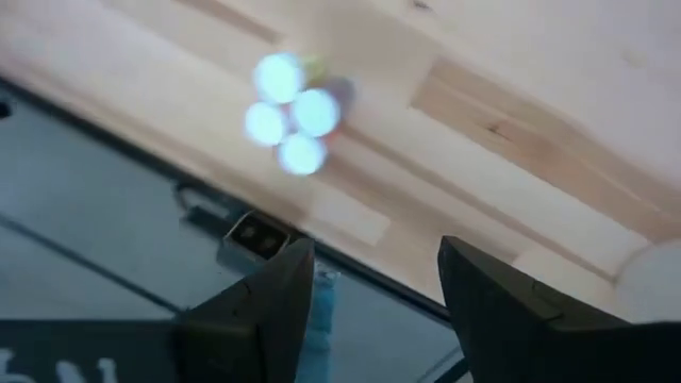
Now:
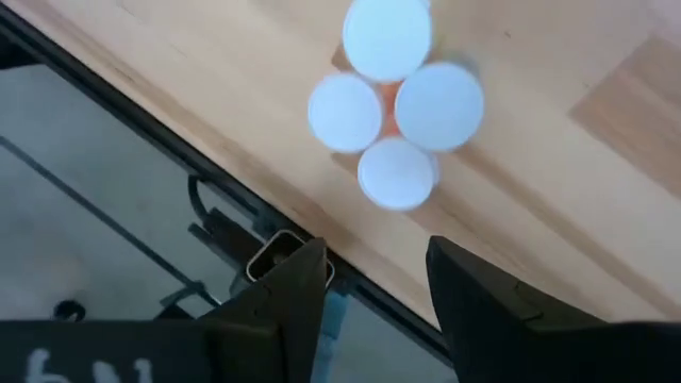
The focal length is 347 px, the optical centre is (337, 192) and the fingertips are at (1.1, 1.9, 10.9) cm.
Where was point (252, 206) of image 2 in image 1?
[224, 200]
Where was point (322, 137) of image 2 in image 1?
[257, 139]
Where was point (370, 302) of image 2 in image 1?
[333, 263]
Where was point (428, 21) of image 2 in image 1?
[297, 70]
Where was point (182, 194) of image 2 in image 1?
[167, 204]
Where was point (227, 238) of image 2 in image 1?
[208, 223]
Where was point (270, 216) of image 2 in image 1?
[240, 204]
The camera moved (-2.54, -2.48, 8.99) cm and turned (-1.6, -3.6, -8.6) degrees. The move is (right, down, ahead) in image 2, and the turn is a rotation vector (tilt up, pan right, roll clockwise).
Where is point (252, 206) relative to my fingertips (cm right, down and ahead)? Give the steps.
Same point in image 1: (224, 200)
Lens distortion: small
With the camera's turn undone = (224, 200) rotated by (1.6, 3.6, 8.6) degrees = (248, 175)
Shift in y = 175 - 206 = -31 px
Pixels from centre = 175 - 192 = -17 px
Depth = (focal length * move down - pixels from centre * move ahead) / shift = (347 * (-2.48) - (-17) * 8.99) / (-31) = (-860.56 - (-152.83)) / (-31) = -707.73 / (-31) = 22.8 cm
Right of the camera = (x - centre x) * depth / focal length = (252 - 337) * 22.8 / 347 = -5.6 cm
Down from the camera = (y - centre y) * depth / focal length = (206 - 192) * 22.8 / 347 = 0.9 cm
Offset = (right, down, depth) - fingertips = (-5.6, 0.9, 22.8) - (1.1, 1.9, 10.9) = (-6.7, -1.0, 11.9) cm
Between the fingers? no
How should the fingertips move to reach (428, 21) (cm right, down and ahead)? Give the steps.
Same point in image 1: (297, 70)
Lens distortion: small
With the camera's turn undone = (297, 70) rotated by (1.6, 3.6, 8.6) degrees = (338, 56)
Shift in x = 338 - 428 = -90 px
Pixels from centre = 338 - 337 = 1 px
Depth = (focal length * move right - pixels from centre * move ahead) / shift = (347 * (-2.54) - 1 * 8.99) / (-90) = (-881.38 - 8.99) / (-90) = -890.37 / (-90) = 9.9 cm
Right of the camera = (x - centre x) * depth / focal length = (428 - 337) * 9.9 / 347 = 2.6 cm
Down from the camera = (y - centre y) * depth / focal length = (21 - 192) * 9.9 / 347 = -4.9 cm
Offset = (right, down, depth) - fingertips = (2.6, -4.9, 9.9) - (1.1, 1.9, 10.9) = (1.5, -6.8, -1.0) cm
Between the fingers? no
